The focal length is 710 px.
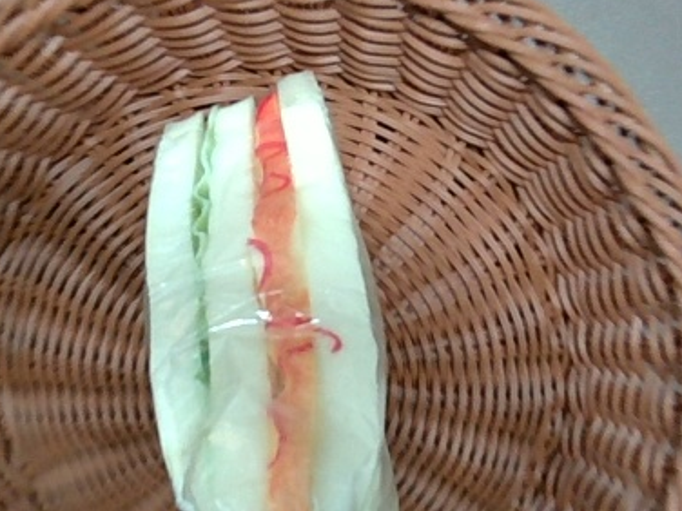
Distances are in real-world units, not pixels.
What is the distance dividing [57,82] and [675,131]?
0.217 meters

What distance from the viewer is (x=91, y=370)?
0.856ft

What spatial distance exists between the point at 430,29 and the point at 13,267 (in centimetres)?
17.0

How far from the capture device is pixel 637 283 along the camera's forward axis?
22.2 cm

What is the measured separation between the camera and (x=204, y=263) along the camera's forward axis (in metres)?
0.171

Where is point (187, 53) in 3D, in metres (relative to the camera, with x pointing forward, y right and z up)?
(0.234, -0.050, 0.066)

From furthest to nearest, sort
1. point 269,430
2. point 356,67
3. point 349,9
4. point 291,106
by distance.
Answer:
point 356,67
point 349,9
point 291,106
point 269,430

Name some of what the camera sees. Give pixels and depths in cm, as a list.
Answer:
- sandwich (262, 392): 15.1 cm
- woven bowl (543, 301): 25.7 cm

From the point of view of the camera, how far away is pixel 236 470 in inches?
5.51

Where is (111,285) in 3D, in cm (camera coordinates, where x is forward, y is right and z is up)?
(25.9, -8.5, -1.1)

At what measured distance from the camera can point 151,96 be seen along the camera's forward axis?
24.9cm

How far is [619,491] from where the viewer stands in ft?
0.773

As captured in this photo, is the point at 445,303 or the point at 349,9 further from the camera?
the point at 445,303

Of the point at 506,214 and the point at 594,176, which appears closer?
the point at 594,176

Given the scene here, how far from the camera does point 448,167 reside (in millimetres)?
249

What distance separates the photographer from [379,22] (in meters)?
0.215

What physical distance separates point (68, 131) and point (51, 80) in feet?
0.080

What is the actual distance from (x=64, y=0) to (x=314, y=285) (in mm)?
114
